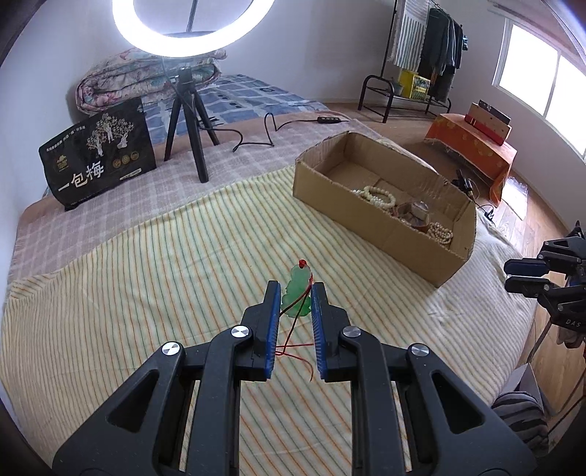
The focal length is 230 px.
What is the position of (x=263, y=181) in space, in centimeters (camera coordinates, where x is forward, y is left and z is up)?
(34.7, 4.8, 7.9)

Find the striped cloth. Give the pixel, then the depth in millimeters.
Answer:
(146, 293), 203 millimeters

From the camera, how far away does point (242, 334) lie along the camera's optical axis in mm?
75

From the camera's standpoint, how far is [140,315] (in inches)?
7.30

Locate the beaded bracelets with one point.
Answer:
[377,195]

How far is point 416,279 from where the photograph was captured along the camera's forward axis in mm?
251

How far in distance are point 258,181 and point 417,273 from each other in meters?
0.264

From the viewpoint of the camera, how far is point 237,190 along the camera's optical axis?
0.325m

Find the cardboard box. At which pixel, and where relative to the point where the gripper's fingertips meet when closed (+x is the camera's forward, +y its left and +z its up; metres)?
(370, 216), offset (0.122, -0.089, 0.052)

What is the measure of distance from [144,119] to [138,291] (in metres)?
0.298

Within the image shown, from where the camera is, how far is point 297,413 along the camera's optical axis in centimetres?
14.7

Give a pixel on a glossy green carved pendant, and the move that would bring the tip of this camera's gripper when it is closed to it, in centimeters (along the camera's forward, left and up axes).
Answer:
(297, 292), offset (-1.5, -0.2, 0.3)

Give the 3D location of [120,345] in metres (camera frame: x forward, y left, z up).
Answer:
(0.157, 0.177, -0.117)

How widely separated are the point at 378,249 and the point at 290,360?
6.92 inches

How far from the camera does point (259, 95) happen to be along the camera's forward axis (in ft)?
2.666

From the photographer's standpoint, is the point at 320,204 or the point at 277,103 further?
the point at 277,103

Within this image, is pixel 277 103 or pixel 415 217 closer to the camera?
pixel 415 217

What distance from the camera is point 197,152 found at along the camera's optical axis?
33.8cm

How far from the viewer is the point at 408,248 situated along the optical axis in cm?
24.2

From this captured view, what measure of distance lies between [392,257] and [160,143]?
0.536 m

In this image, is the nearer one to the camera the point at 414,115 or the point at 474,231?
the point at 474,231
